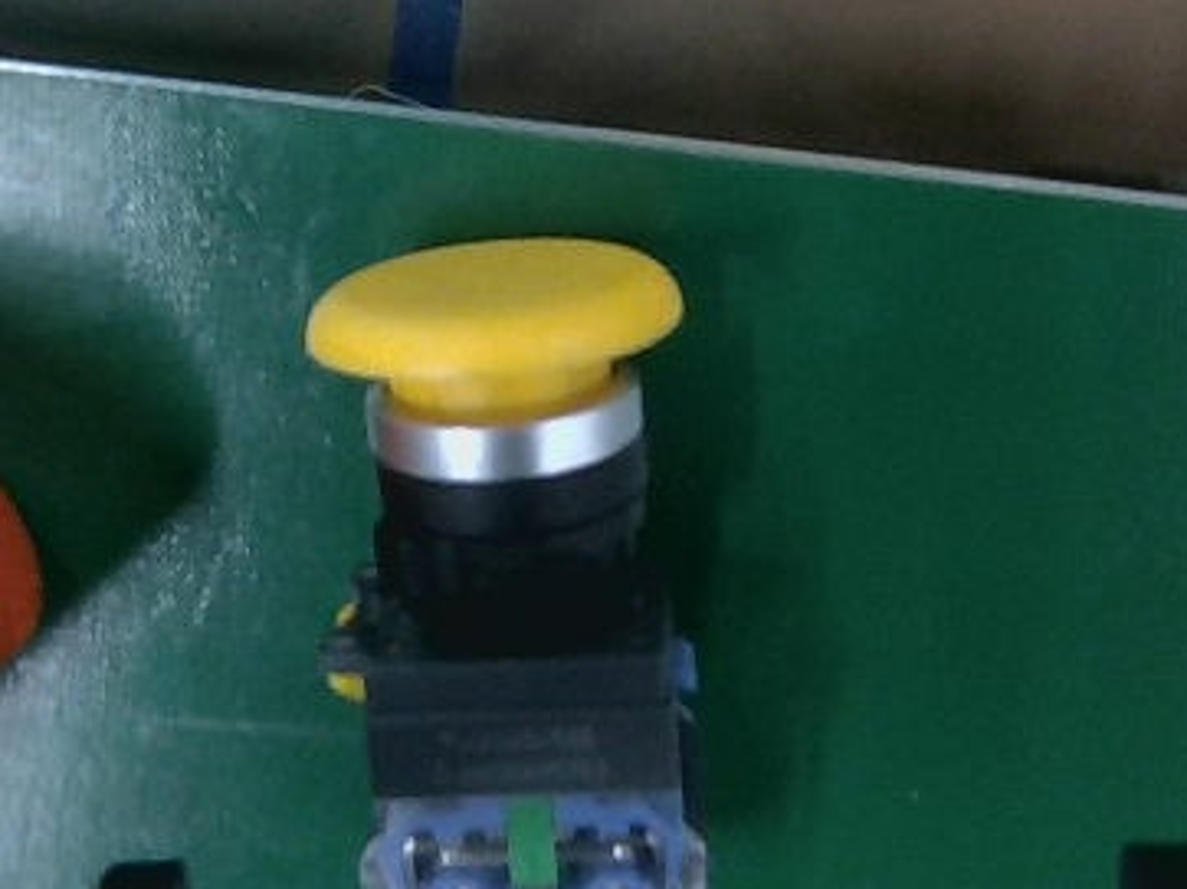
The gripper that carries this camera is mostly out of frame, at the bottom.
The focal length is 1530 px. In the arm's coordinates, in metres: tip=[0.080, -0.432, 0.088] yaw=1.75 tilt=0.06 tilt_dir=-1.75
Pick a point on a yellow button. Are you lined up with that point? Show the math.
Yellow button: pixel (493, 329)
Going straight down, the gripper lands at: (643, 887)
Offset right in the picture ≈ -0.014 m
Offset up in the picture ≈ 0.059 m
Picture right, in the arm's axes = (cos(yaw), sin(yaw)) = (cos(1.75), sin(1.75)) = (-0.178, 0.984)
Picture up, in the arm's axes = (-sin(yaw), cos(yaw)) = (-0.984, -0.178)
Move = offset right × picture right + offset up × picture up = -0.014 × (-0.178, 0.984) + 0.059 × (-0.984, -0.178) = (-0.056, -0.024) m
Goal = tip + move = (0.080, -0.432) + (-0.056, -0.024) = (0.024, -0.456) m
Distance to move = √((-0.056)² + (-0.024)²) = 0.061 m
Lined up (within 0.02 m)? 0.061 ≥ 0.02, so no
